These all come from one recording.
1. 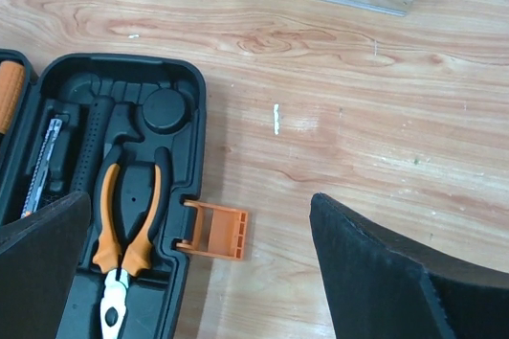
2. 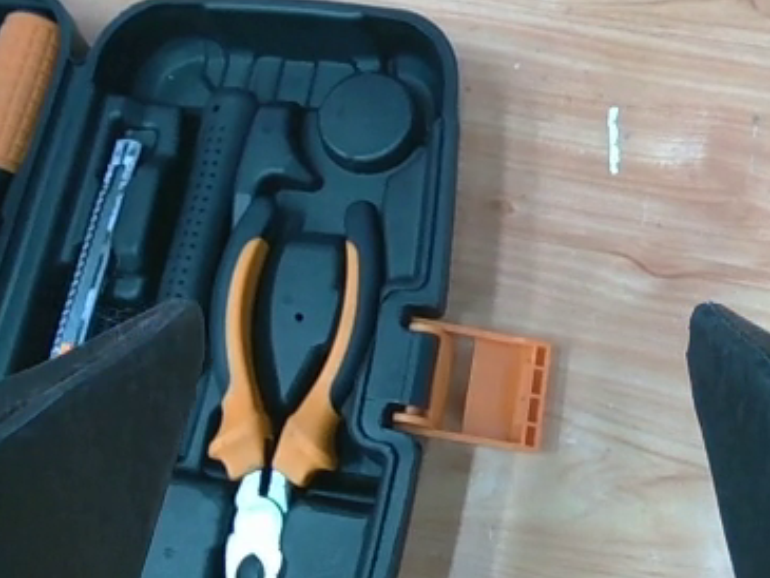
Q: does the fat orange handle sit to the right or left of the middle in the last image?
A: left
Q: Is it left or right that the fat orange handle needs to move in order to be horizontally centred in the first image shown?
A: right
